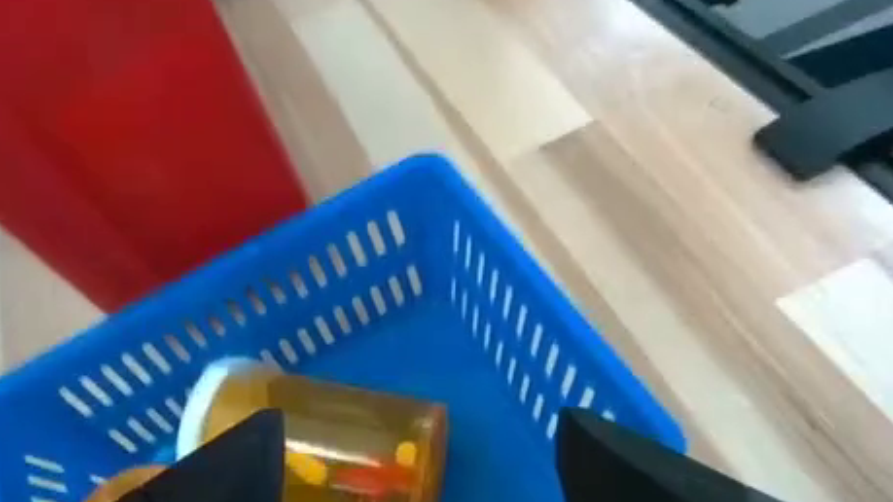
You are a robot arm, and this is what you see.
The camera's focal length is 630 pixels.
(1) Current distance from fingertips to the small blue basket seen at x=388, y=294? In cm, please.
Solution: 10.9 cm
